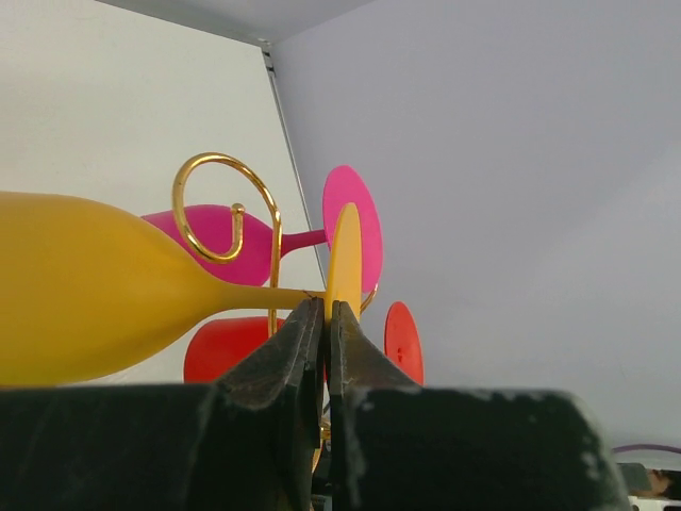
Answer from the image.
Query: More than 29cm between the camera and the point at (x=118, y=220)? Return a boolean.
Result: False
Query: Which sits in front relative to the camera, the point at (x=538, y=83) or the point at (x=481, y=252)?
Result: The point at (x=538, y=83) is closest.
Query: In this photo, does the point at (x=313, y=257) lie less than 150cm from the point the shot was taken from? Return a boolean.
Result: True
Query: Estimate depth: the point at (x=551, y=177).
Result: It's roughly 75.4cm from the lens.
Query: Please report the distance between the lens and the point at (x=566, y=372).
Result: Around 86.8cm.
